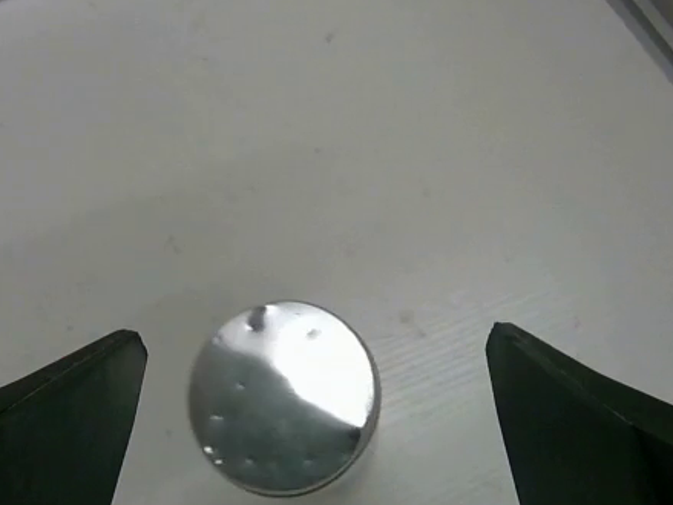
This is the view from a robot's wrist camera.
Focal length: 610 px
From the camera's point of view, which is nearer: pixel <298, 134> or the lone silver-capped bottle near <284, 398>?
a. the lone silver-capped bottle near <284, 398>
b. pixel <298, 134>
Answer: a.
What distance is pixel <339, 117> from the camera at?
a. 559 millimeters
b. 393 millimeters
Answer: b.
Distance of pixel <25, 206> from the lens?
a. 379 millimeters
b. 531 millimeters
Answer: a.
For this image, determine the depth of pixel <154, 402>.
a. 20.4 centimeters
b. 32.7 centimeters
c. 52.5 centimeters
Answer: b.
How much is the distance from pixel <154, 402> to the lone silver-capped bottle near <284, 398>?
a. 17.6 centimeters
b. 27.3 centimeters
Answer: a.
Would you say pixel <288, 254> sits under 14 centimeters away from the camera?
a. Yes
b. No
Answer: b.
